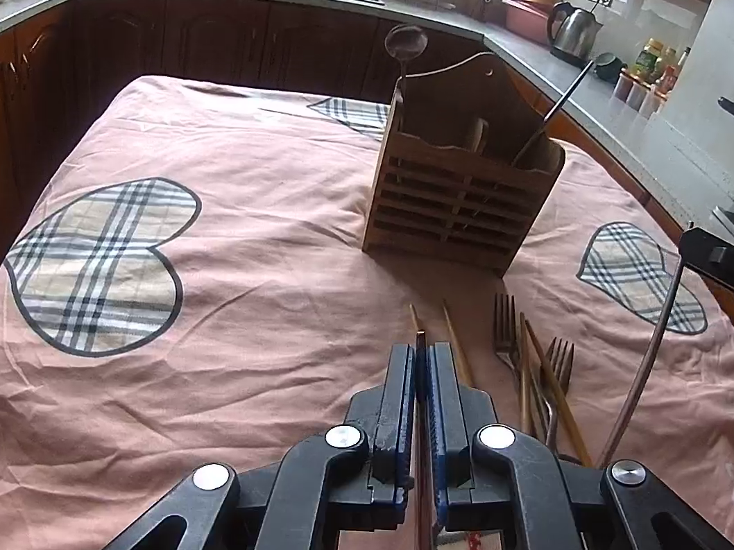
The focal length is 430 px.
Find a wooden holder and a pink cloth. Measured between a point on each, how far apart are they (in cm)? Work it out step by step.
Wooden holder: pixel (445, 199), depth: about 35.3 cm
Pink cloth: pixel (114, 418), depth: about 19.0 cm
Difference across the image: about 24.4 cm
Depth difference = 35.3 - 19.0 = 16.3 cm
Total distance = sqrt(difference across the image^2 + depth difference^2) = sqrt(24.4^2 + 16.3^2) = 29.3 cm
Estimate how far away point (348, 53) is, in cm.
128.6
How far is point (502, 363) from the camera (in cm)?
32.3
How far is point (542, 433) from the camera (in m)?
0.277
